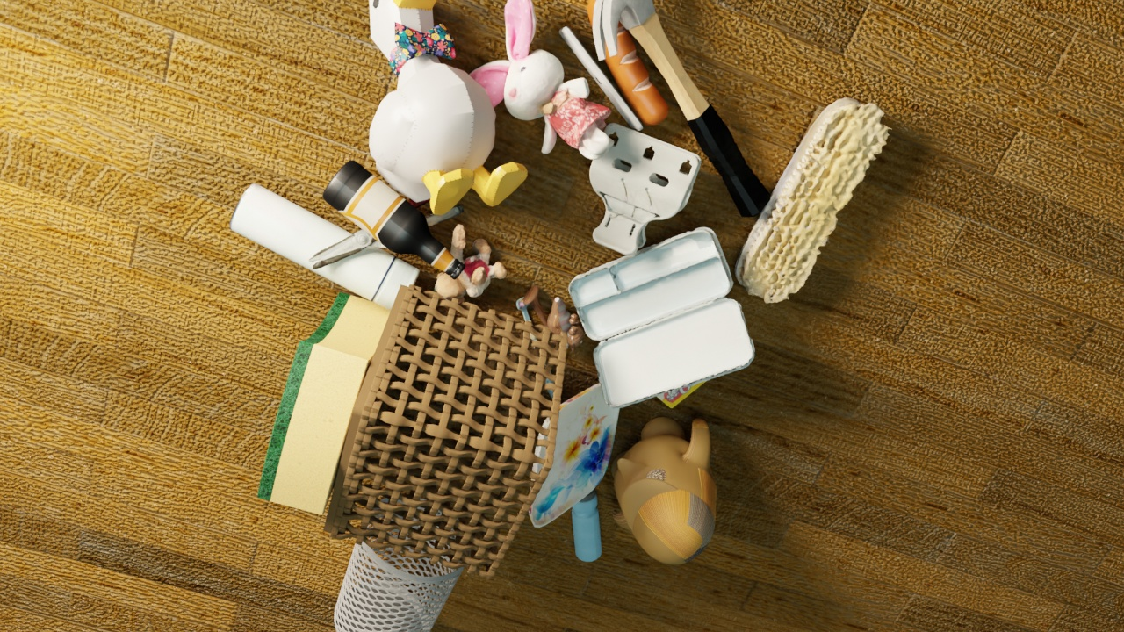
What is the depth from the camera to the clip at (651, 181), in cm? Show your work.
Edges: (655, 138), (612, 250)
Actual size parallel to the image plane ≈ 14.7 cm
Apparent size = √((655 − 612)² + (250 − 138)²) = 120 px
Focal length ≈ 810 px
Distance = focal length × actual size ÷ apparent size = 810 × 14.7 ÷ 120 = 99.2 cm
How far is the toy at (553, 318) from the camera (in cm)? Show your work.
Edges: (525, 293), (584, 336)
Actual size parallel to the image plane ≈ 9.6 cm
Apparent size = √((584 − 525)² + (336 − 293)²) = 73 px
Distance = focal length × actual size ÷ apparent size = 810 × 9.6 ÷ 73 = 106.5 cm
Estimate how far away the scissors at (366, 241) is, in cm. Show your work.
Edges: (310, 261), (460, 206)
Actual size parallel to the image plane ≈ 19.6 cm
Apparent size = √((460 − 310)² + (261 − 206)²) = 160 px
Distance = focal length × actual size ÷ apparent size = 810 × 19.6 ÷ 160 = 99.2 cm
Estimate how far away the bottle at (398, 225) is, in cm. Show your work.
Edges: (314, 264), (462, 265)
Actual size parallel to the image plane ≈ 17.6 cm
Apparent size = √((462 − 314)² + (265 − 264)²) = 148 px
Distance = focal length × actual size ÷ apparent size = 810 × 17.6 ÷ 148 = 96.3 cm
